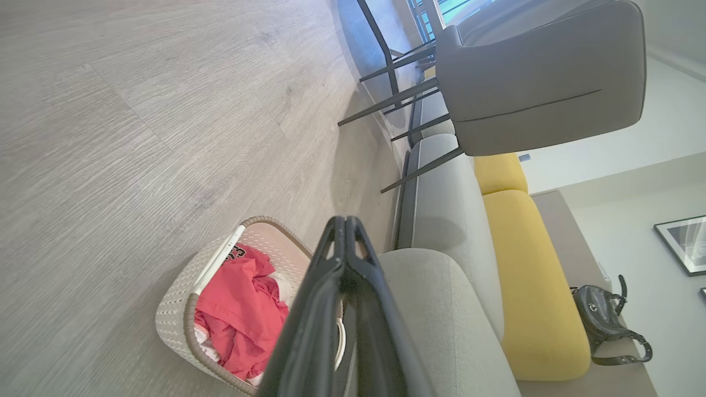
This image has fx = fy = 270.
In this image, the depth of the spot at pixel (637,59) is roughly 63.8 cm.
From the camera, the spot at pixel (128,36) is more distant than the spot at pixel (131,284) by 9.6 cm.
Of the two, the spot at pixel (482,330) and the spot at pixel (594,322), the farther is the spot at pixel (594,322).
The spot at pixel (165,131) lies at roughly 49.6 cm from the camera.
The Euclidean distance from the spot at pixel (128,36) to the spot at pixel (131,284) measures 44.8 cm.
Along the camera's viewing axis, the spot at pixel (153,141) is 47.0 cm out.
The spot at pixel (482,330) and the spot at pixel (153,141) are 84.1 cm apart.
